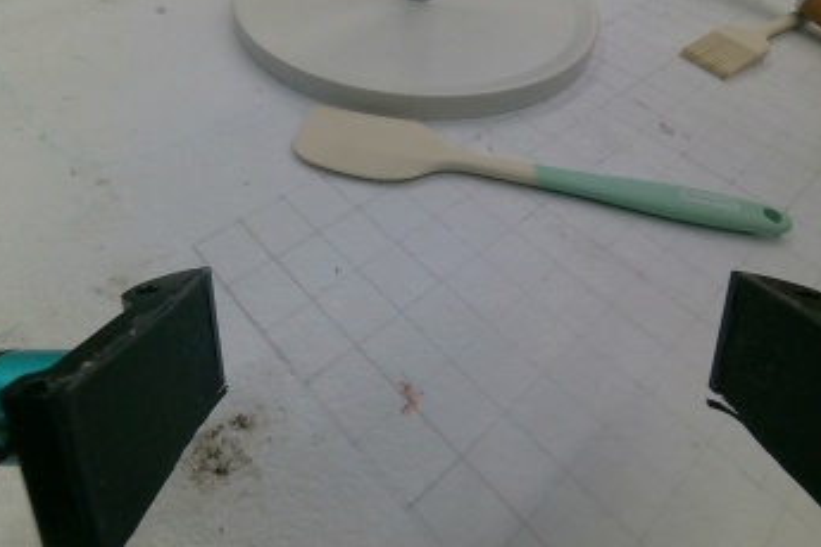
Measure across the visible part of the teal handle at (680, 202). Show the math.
Real size ≈ 10.3 cm
Edge pixels: (537, 174), (791, 225)
Size in pixels = √((791 - 537)² + (225 - 174)²) = 259 px
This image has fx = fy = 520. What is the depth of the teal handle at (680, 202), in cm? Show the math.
Depth = focal length × real size / size in pixels = 520 × 10.3 / 259 = 20.7 cm
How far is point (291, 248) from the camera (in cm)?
19.0
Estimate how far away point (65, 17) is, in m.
0.281
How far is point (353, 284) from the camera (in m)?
0.182
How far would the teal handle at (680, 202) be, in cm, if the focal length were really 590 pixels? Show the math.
Depth = focal length × real size / size in pixels = 590 × 10.3 / 259 = 23.5 cm
